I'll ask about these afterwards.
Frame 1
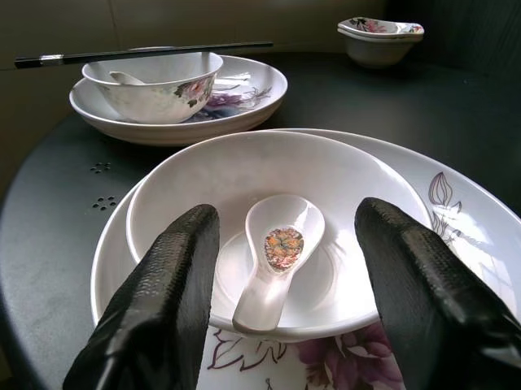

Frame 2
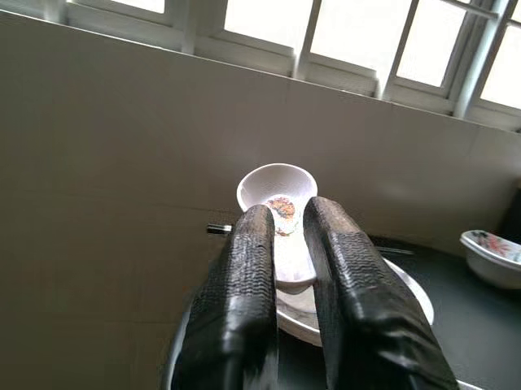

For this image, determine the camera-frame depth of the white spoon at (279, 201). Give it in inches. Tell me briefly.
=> It's roughly 7.8 inches from the lens.
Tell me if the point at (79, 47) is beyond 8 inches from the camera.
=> yes
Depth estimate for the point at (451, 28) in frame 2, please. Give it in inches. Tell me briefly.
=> Looks like 25.4 inches.
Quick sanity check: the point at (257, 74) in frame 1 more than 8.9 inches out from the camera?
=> yes
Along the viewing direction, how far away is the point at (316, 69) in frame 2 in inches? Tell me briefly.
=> I'd say 23.2 inches.
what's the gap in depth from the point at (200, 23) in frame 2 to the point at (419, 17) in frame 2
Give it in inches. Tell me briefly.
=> Roughly 4.3 inches farther from the camera.
